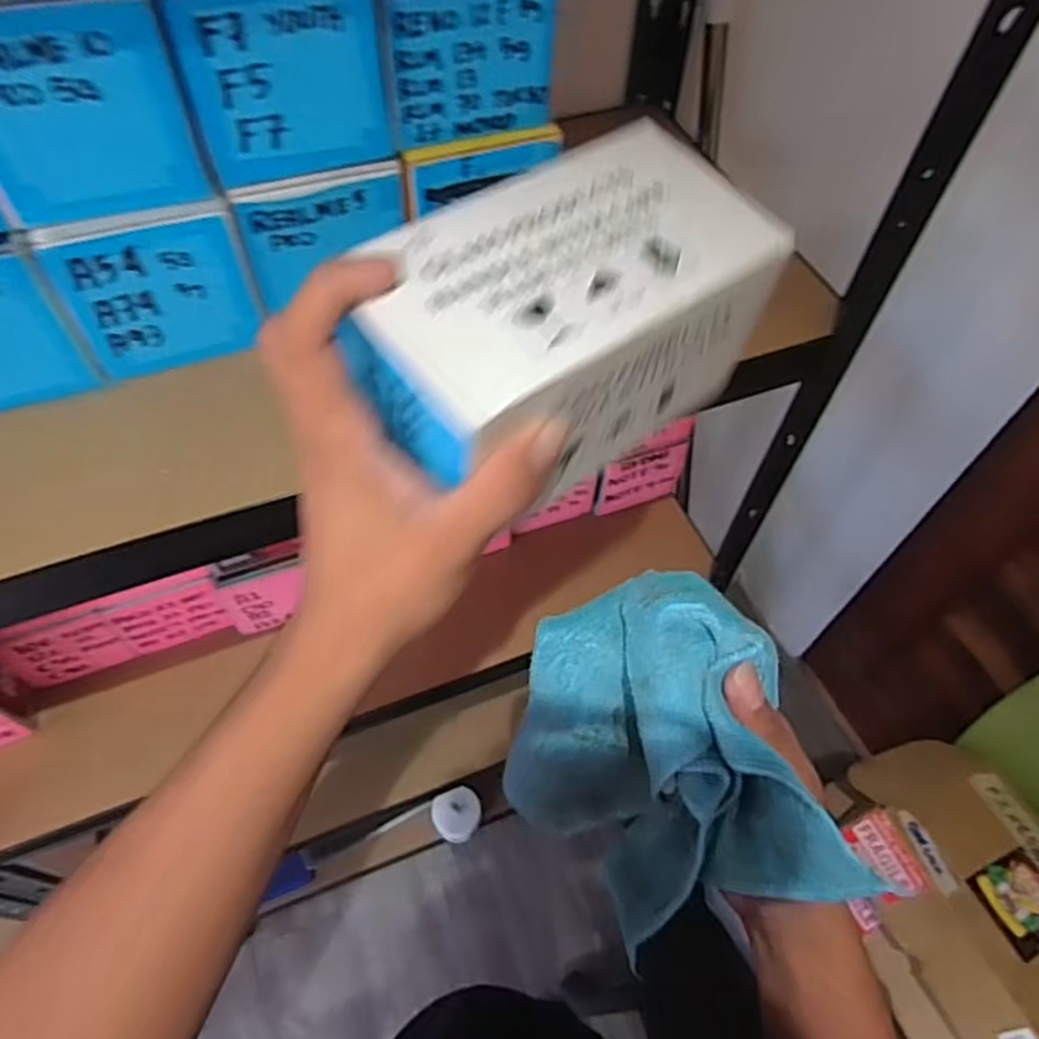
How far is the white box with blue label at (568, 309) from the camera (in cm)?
32.5
